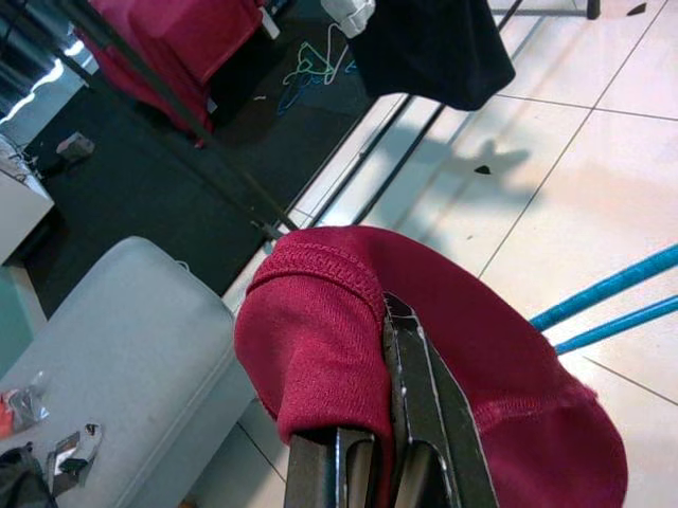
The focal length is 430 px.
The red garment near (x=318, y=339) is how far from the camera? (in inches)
3.1
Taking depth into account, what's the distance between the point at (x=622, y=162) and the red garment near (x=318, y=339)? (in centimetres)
107.1
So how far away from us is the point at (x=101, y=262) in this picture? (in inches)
40.3
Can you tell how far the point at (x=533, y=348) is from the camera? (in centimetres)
12.6
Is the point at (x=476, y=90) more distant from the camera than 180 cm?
No.
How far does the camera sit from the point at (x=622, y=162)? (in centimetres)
92.7
